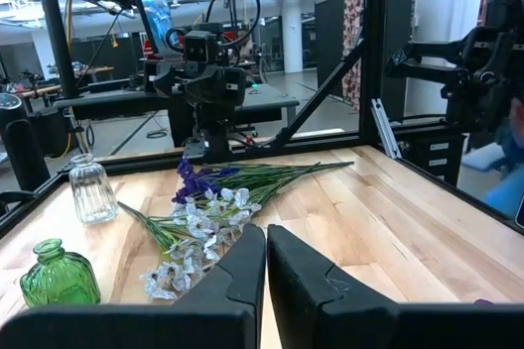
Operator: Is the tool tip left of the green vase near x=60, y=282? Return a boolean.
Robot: false
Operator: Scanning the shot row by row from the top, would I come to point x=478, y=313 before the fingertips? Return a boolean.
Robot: false
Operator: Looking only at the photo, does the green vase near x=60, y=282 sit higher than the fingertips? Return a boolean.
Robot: false
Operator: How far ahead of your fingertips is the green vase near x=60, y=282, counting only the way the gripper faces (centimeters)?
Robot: about 16.8 centimeters
